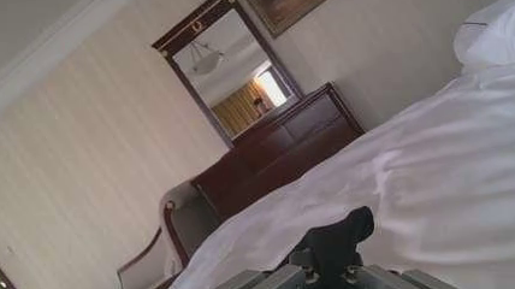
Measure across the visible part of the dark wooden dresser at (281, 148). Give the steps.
Actual size ≈ 115.0 cm
Opposite edges: (206, 199), (345, 105)
Size in the image = √((345 − 206)² + (199 − 105)²) = 168 px
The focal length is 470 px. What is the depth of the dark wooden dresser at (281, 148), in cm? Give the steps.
Depth = focal length × actual size ÷ size in the image = 470 × 115.0 ÷ 168 = 321.7 cm
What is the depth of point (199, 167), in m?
3.702
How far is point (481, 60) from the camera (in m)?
1.123
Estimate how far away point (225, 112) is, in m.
3.580
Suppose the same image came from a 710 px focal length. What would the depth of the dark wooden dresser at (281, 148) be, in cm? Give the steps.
Depth = focal length × actual size ÷ size in the image = 710 × 115.0 ÷ 168 = 486.0 cm
